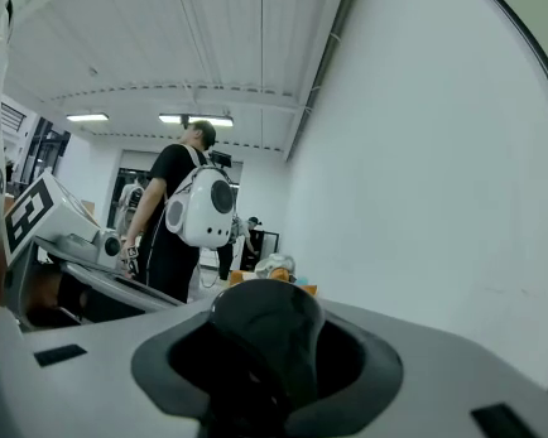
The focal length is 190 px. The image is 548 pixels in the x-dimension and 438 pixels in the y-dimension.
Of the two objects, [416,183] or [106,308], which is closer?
[106,308]

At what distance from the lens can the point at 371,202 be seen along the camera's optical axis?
694 millimetres

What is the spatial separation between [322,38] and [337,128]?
2.897ft

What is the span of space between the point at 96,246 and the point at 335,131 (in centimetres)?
145.0

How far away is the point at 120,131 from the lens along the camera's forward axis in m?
3.745

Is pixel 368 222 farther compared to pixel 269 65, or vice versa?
pixel 269 65

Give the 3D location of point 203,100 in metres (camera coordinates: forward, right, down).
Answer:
(2.290, -0.991, -1.659)

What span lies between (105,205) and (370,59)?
6.050 meters

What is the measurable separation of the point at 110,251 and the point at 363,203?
826 millimetres

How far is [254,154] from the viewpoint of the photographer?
13.951 ft

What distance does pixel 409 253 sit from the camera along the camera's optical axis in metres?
0.449

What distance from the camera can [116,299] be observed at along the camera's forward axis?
87 millimetres

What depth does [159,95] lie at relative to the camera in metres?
2.230

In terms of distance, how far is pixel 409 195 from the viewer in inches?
18.63

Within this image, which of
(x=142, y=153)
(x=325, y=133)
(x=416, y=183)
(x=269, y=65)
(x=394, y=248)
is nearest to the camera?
(x=416, y=183)

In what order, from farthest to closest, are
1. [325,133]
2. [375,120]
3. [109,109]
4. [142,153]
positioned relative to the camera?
1. [142,153]
2. [109,109]
3. [325,133]
4. [375,120]

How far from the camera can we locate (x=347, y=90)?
1038 millimetres

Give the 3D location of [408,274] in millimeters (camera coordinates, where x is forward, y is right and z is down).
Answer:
(439, 355, 152)

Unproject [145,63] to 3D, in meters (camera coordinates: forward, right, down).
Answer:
(1.707, -1.663, -1.969)

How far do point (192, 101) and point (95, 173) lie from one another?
4.129m

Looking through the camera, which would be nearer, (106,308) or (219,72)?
(106,308)

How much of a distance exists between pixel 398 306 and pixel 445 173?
0.362 m

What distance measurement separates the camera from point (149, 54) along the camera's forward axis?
1.569 m
